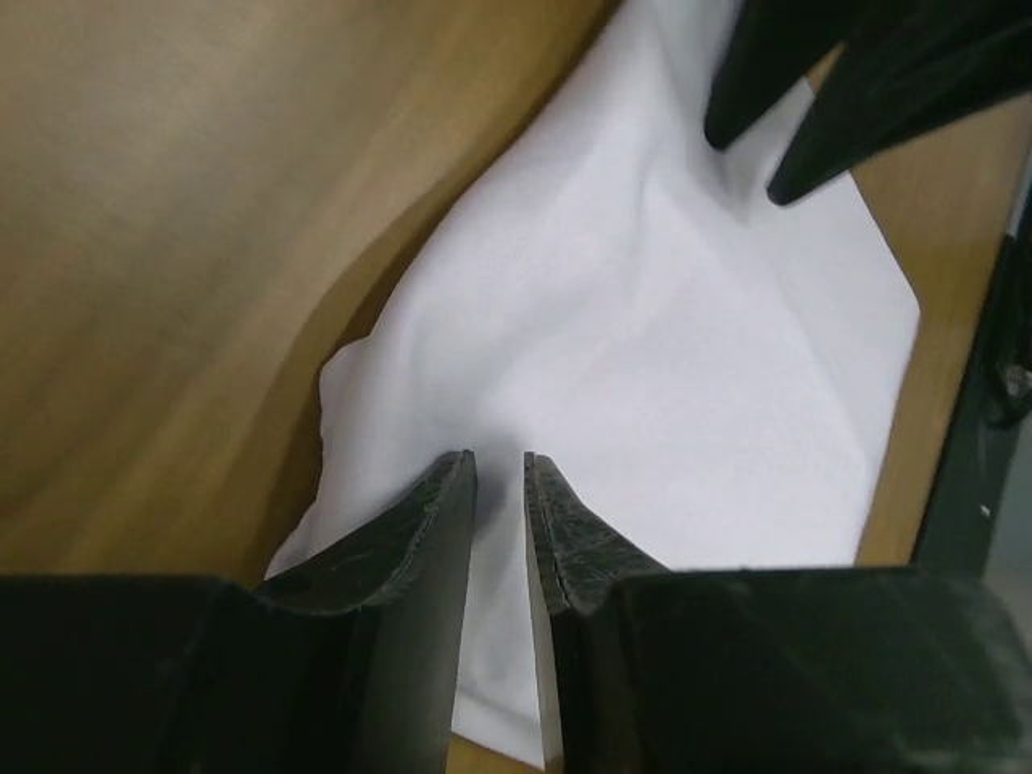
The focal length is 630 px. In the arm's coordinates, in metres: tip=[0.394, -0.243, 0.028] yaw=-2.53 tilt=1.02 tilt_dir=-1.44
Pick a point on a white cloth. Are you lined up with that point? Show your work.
White cloth: at (615, 313)
Spot straight below the gripper: (475, 460)
Error right in the image ~ 0.049 m
Error up in the image ~ 0.039 m
Image right, in the arm's axes = (cos(yaw), sin(yaw)) = (cos(-2.53), sin(-2.53)) = (-0.819, -0.574)
Image up, in the arm's axes = (-sin(yaw), cos(yaw)) = (0.574, -0.819)
Move = error right * image right + error up * image up = 0.049 * (-0.819, -0.574) + 0.039 * (0.574, -0.819) = (-0.018, -0.060) m
Target = tip + move = (0.394, -0.243) + (-0.018, -0.060) = (0.376, -0.303) m
Distance to move = sqrt((-0.018)**2 + (-0.060)**2) = 0.063 m
Lined up (within 0.02 m)? 0.063 >= 0.02, so no
